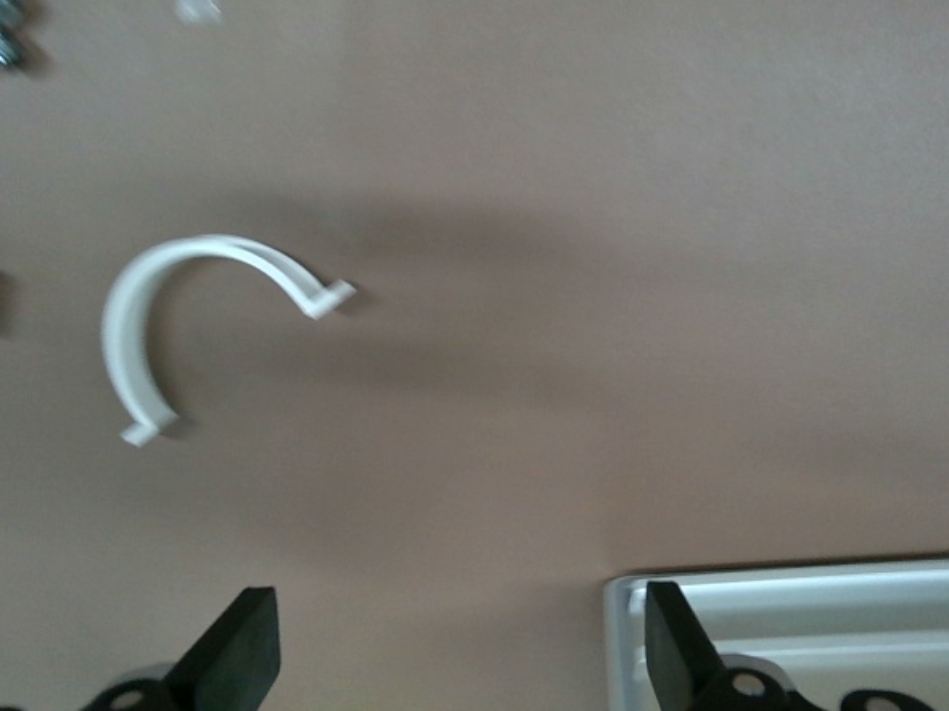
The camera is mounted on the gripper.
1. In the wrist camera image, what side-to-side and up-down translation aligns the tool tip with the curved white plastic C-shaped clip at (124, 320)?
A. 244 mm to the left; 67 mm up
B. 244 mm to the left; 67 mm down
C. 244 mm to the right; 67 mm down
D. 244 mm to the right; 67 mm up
A
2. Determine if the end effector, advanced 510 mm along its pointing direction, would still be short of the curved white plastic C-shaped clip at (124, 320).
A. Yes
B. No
B
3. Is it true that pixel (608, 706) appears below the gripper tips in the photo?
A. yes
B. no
A
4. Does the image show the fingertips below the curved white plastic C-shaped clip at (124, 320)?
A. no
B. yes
B
